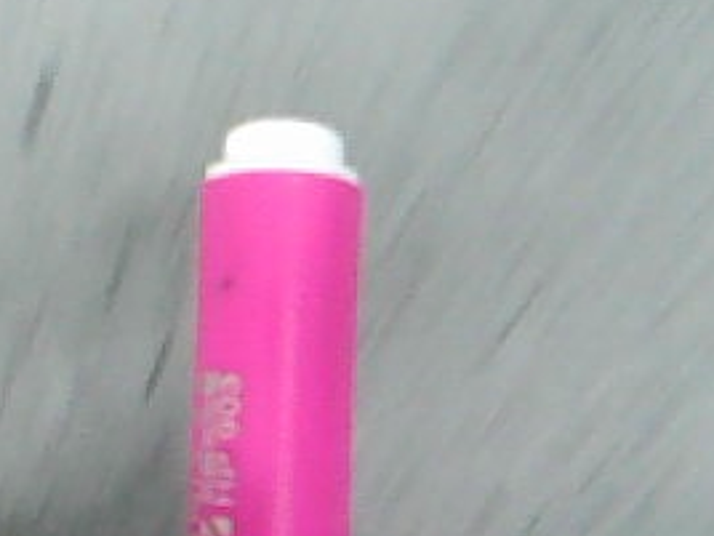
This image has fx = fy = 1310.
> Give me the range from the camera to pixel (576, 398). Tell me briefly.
The depth is 19.7 centimetres.
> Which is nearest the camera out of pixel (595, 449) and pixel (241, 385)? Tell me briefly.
Pixel (241, 385) sits closer.
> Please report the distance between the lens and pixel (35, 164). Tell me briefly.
Somewhere near 19.7 centimetres.
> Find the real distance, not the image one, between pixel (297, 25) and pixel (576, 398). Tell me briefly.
I'd say 7.2 centimetres.
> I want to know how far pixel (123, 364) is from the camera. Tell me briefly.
About 19.0 centimetres from the camera.
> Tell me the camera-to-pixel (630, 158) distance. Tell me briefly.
Around 20.9 centimetres.
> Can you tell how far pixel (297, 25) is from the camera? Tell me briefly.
About 20.8 centimetres.
